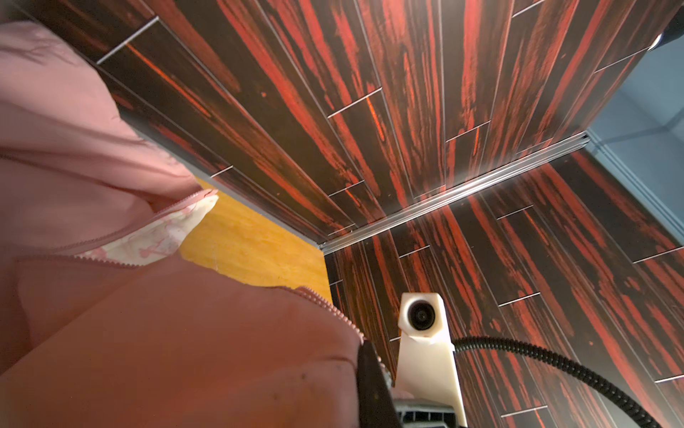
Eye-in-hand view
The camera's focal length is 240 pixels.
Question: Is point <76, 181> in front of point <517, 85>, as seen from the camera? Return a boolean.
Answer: True

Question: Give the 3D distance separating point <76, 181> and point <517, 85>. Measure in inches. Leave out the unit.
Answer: 28.3

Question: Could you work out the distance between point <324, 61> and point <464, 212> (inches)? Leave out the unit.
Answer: 25.6

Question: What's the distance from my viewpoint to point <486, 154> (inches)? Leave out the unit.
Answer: 27.7

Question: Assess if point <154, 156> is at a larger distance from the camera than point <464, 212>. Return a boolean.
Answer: False

